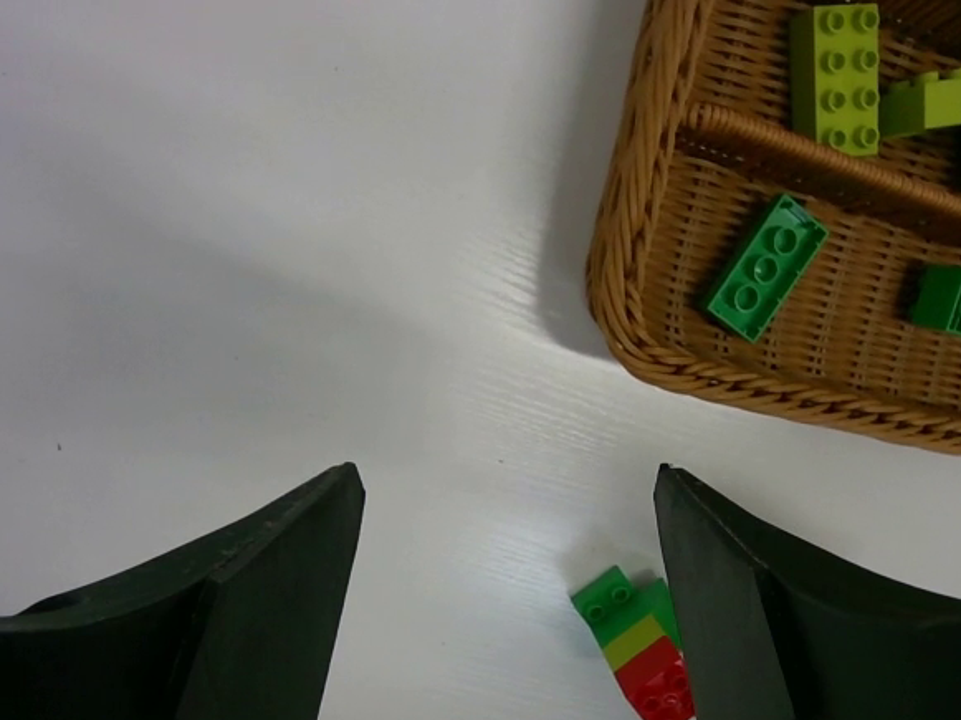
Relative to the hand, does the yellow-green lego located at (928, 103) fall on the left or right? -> That's right.
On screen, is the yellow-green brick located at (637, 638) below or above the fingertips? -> The yellow-green brick located at (637, 638) appears below the fingertips in the image.
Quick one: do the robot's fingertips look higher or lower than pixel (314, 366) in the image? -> In the image, the robot's fingertips appear lower than pixel (314, 366).
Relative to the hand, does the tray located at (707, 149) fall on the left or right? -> That's right.
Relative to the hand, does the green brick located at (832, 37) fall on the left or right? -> That's right.
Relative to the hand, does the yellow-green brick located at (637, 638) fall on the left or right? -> That's right.
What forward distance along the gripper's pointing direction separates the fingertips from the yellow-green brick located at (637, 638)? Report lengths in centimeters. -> 3.2 cm more.
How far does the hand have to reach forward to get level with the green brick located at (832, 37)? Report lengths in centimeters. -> 21.9 cm in the pointing direction.
